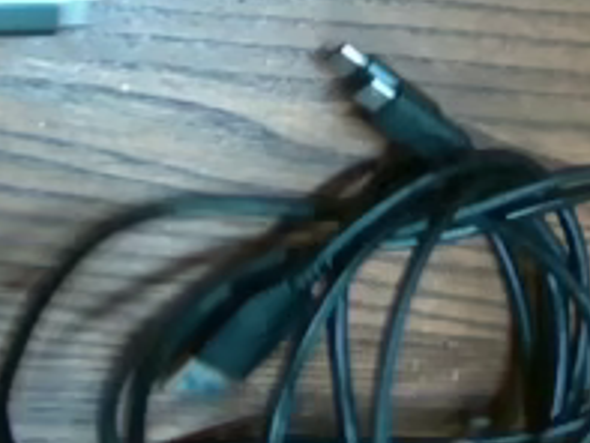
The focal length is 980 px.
* **depth at the spot at pixel 268,240:** 23.7 centimeters
* **camera-to-spot at pixel 250,261 distance:** 23.6 centimeters
* **nearer item, the spot at pixel 136,58 vs the spot at pixel 540,163:** The spot at pixel 136,58
* **the spot at pixel 265,172 depth value:** 23.4 centimeters
* **the spot at pixel 103,363 observed depth:** 23.0 centimeters
* **viewer distance to the spot at pixel 384,109:** 23.6 centimeters
